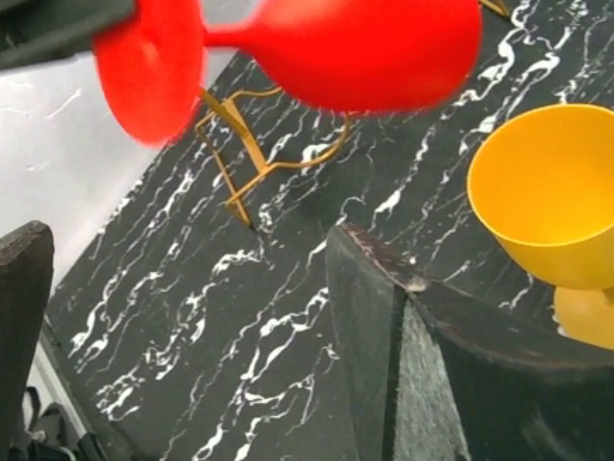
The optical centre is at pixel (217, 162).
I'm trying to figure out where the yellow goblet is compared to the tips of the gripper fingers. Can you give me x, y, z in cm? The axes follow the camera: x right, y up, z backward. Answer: 20.5, 0.7, -20.3
